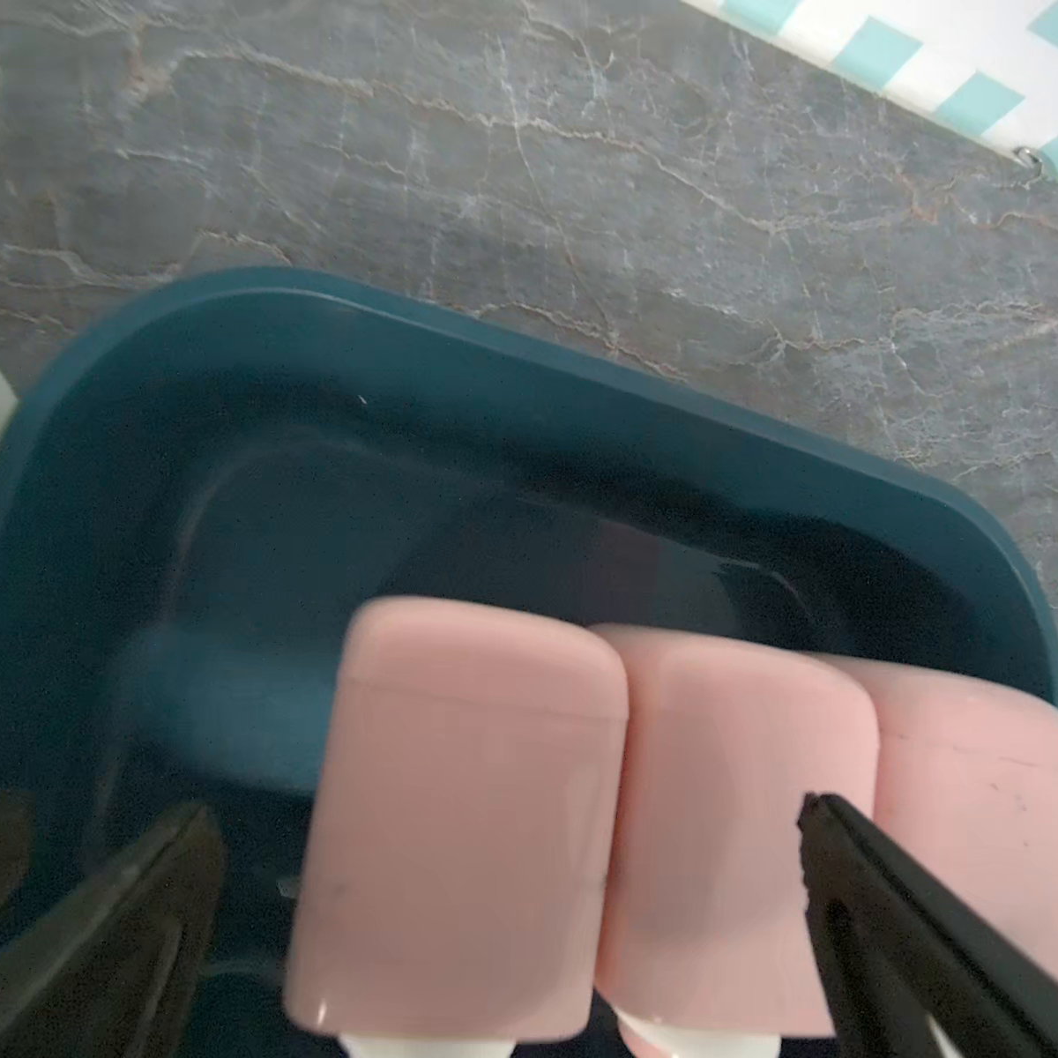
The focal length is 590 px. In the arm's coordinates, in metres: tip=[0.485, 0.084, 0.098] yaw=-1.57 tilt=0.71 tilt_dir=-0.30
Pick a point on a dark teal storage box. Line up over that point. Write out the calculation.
Dark teal storage box: at (289, 446)
Spot straight below the gripper: (495, 834)
Gap right in the picture ≈ -0.047 m
Gap up in the picture ≈ 0.083 m
Picture right, in the arm's axes = (cos(yaw), sin(yaw)) = (cos(-1.57), sin(-1.57)) = (0.001, -1.000)
Picture up, in the arm's axes = (-sin(yaw), cos(yaw)) = (1.000, 0.001)
Move = gap right × picture right + gap up × picture up = -0.047 × (0.001, -1.000) + 0.083 × (1.000, 0.001) = (0.083, 0.047) m
Goal = tip + move = (0.485, 0.084) + (0.083, 0.047) = (0.568, 0.131) m
Length of the move = √(0.083² + 0.047²) = 0.095 m
Lined up to begin with (within 0.02 m)? 0.095 ≥ 0.02, so no
